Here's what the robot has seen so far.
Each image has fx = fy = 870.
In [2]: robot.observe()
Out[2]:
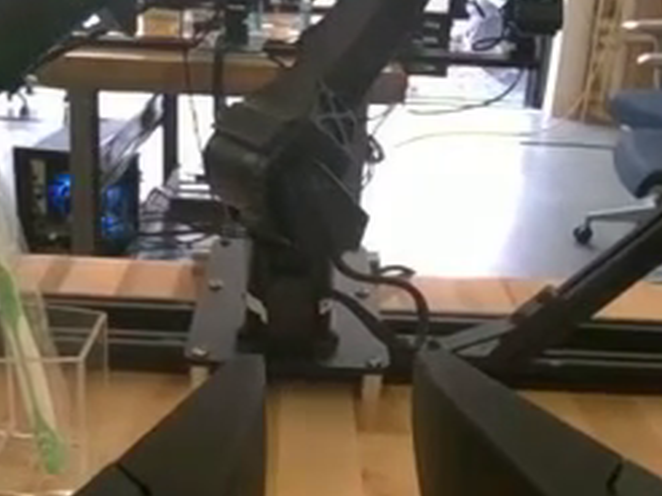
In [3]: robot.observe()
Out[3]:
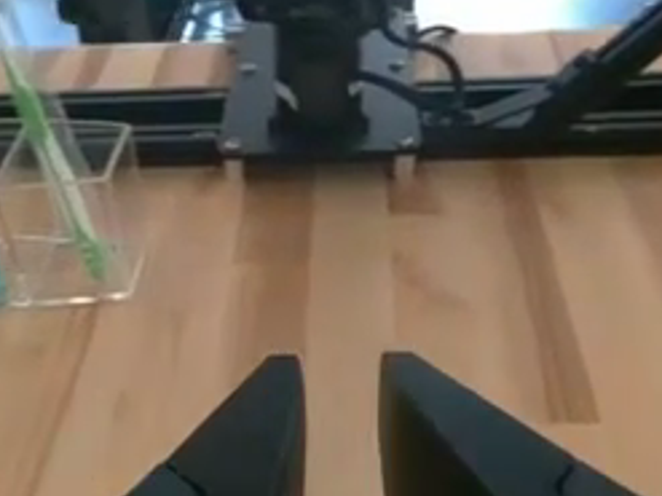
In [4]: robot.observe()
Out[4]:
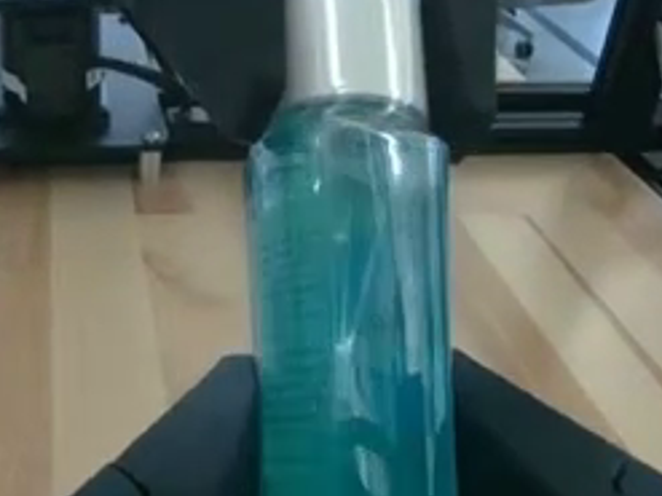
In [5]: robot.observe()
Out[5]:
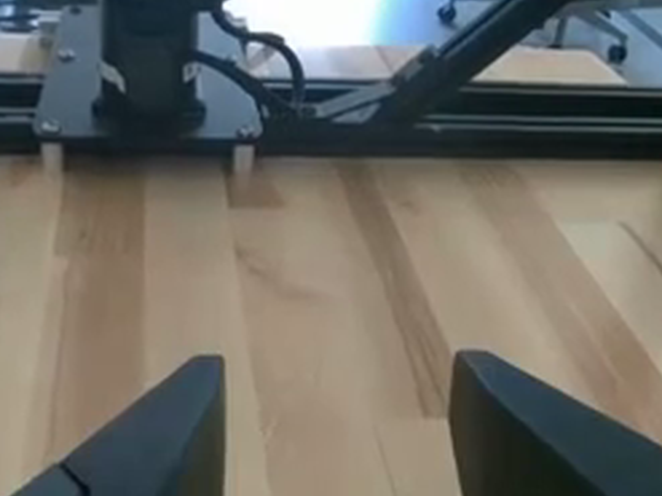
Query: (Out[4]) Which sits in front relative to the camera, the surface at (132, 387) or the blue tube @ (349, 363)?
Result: the blue tube @ (349, 363)
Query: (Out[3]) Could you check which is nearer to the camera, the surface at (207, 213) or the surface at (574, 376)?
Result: the surface at (574, 376)
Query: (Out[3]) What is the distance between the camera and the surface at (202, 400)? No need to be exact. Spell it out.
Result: four hundred five millimetres
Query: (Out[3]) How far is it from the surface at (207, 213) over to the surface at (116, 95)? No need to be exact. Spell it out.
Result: one hundred fifty-four millimetres
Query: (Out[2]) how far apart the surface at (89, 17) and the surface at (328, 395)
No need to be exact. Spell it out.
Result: two hundred sixty-four millimetres
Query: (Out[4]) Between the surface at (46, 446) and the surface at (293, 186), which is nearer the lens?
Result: the surface at (293, 186)
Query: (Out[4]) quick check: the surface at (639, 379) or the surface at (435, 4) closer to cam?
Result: the surface at (435, 4)
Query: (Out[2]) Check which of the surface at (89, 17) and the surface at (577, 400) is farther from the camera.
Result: the surface at (577, 400)
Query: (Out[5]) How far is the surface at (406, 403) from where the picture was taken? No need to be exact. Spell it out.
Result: three hundred fifty-three millimetres
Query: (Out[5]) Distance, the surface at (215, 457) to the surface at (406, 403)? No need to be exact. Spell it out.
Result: two hundred sixty-seven millimetres
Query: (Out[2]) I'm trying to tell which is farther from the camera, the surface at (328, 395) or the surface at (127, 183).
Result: the surface at (127, 183)
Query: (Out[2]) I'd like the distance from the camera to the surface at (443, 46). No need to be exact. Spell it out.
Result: one thousand nine hundred ninety-seven millimetres
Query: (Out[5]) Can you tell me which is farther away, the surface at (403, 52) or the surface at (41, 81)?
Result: the surface at (403, 52)
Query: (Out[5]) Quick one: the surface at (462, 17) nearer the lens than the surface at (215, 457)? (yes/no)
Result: no
